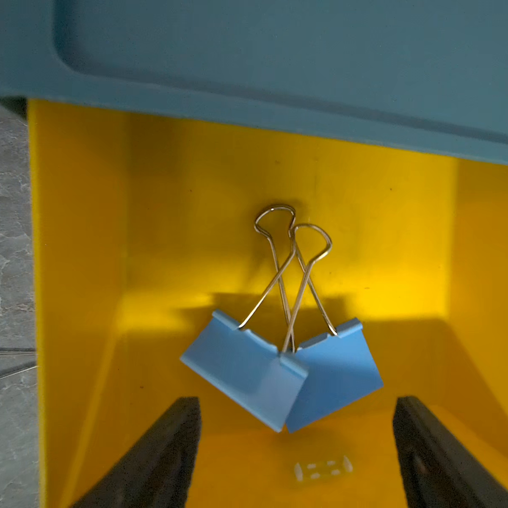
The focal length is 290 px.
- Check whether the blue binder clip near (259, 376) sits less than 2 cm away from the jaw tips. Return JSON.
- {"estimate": false}
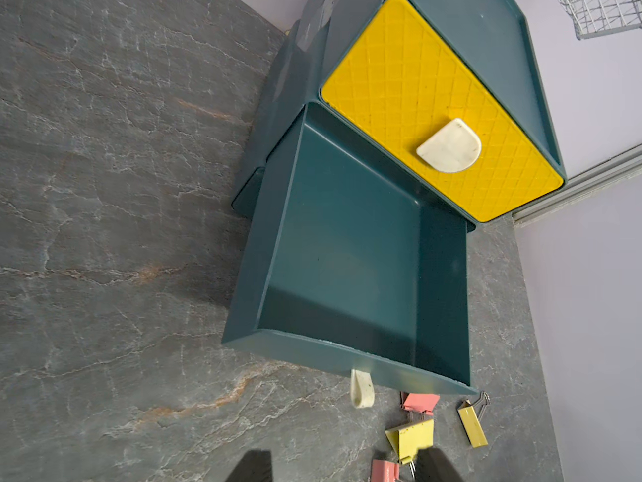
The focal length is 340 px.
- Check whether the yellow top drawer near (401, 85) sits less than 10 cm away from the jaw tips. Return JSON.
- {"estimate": false}
